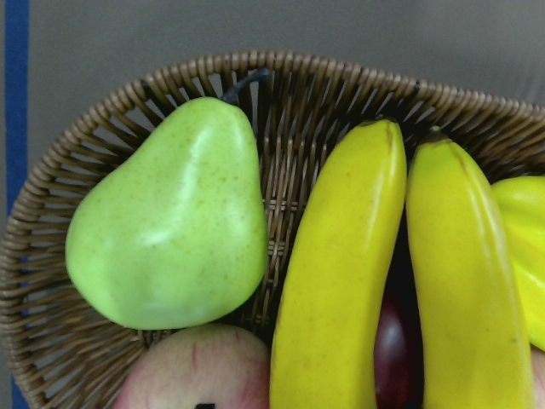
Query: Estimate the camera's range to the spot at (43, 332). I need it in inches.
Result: 7 in
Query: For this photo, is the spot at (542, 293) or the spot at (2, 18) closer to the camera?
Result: the spot at (542, 293)
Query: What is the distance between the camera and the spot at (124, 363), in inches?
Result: 8 in
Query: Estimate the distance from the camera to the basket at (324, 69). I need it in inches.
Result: 6 in
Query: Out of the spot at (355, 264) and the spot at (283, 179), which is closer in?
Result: the spot at (355, 264)
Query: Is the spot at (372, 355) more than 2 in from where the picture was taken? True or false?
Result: true
